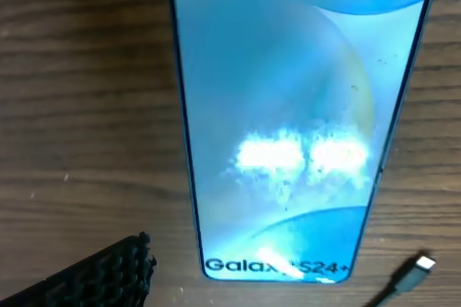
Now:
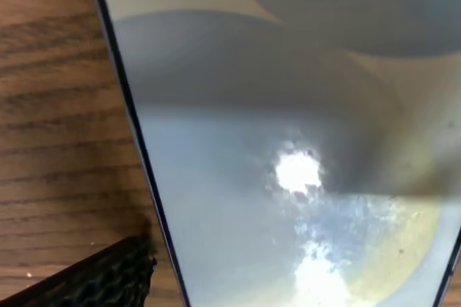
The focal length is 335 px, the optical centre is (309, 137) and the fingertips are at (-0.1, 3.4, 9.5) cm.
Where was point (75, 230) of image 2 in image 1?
[110, 139]
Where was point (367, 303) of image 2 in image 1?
[325, 195]
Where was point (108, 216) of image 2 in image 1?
[138, 127]
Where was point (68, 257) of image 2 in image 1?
[100, 162]
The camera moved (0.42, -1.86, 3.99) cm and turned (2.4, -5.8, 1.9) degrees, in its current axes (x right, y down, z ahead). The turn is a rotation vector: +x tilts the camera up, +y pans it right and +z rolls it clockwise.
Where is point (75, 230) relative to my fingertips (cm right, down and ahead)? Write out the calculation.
Match in image 1: (110, 139)
Lens distortion: small
Without the rotation = (110, 139) rotated by (-2.4, 5.8, -1.9) degrees = (154, 158)
Shift in x = 154 − 75 = 79 px
Pixels from centre = 154 − 309 = -155 px
Depth = (focal length × move right − pixels from centre × move ahead) / shift = (335 × 0.42 − (-155) × 3.99) / 79 = (140.7 − (-618.45)) / 79 = 759.15 / 79 = 9.6 cm
Right of the camera = (x − centre x) × depth / focal length = (75 − 309) × 9.6 / 335 = -6.7 cm
Down from the camera = (y − centre y) × depth / focal length = (230 − 137) × 9.6 / 335 = 2.7 cm
Offset = (right, down, depth) − fingertips = (-6.7, 2.7, 9.6) − (-0.1, 3.4, 9.5) = (-6.6, -0.7, 0.1) cm
Between the fingers? no
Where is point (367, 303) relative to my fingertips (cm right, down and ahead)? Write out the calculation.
Match in image 1: (325, 195)
Lens distortion: small
Without the rotation = (325, 195) rotated by (-2.4, 5.8, -1.9) degrees = (362, 209)
Shift in y = 209 − 303 = -94 px
Pixels from centre = 209 − 137 = 72 px
Depth = (focal length × move down − pixels from centre × move ahead) / shift = (335 × (-1.86) − 72 × 3.99) / (-94) = (-623.1 − 287.28) / (-94) = -910.38 / (-94) = 9.7 cm
Right of the camera = (x − centre x) × depth / focal length = (367 − 309) × 9.7 / 335 = 1.7 cm
Down from the camera = (y − centre y) × depth / focal length = (303 − 137) × 9.7 / 335 = 4.8 cm
Offset = (right, down, depth) − fingertips = (1.7, 4.8, 9.7) − (-0.1, 3.4, 9.5) = (1.8, 1.4, 0.2) cm
Between the fingers? maybe
